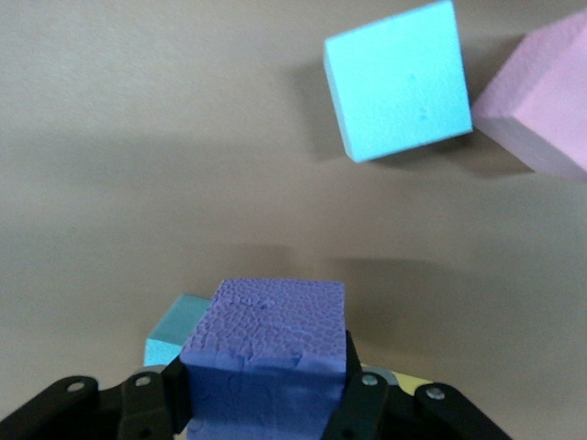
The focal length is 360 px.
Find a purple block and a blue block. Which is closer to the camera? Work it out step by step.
Purple block: at (263, 357), depth ≈ 11.4 cm
Blue block: at (394, 69), depth ≈ 16.6 cm
Comparison: 11.4 < 16.6
Closer: purple block
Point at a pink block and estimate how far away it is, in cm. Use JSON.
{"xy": [530, 109], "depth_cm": 16.9}
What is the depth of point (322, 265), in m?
0.258
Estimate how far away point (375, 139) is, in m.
0.175
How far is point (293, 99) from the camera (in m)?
0.230
